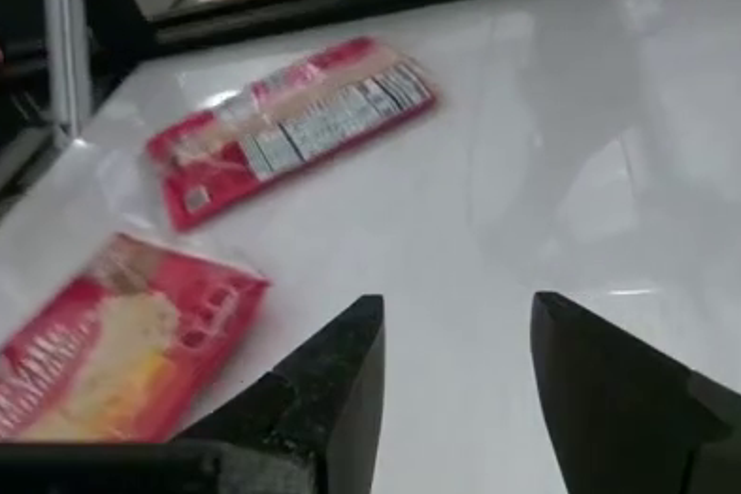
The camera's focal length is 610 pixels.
(1) The arm nudges the picture-side packet at pixel (100, 349) directly toward the label-side packet at pixel (293, 125). In which image direction does the picture-side packet at pixel (100, 349) move, left or right?
Solution: right
(2) Would shoving the picture-side packet at pixel (100, 349) leftward bring it closer to the middle of the picture?
Solution: no
